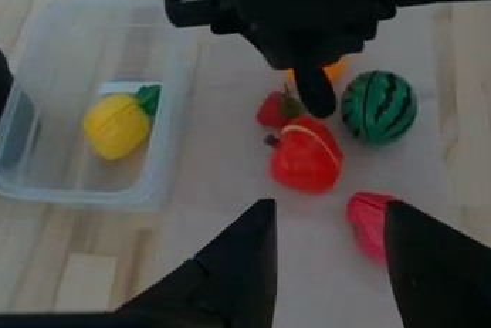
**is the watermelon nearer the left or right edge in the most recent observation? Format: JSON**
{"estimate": "right"}

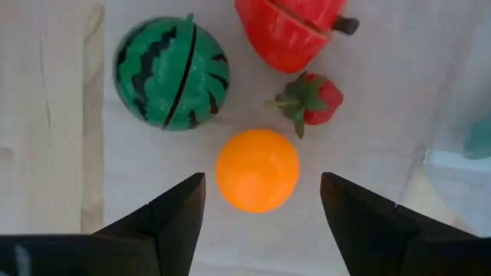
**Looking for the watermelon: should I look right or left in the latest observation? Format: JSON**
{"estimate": "left"}

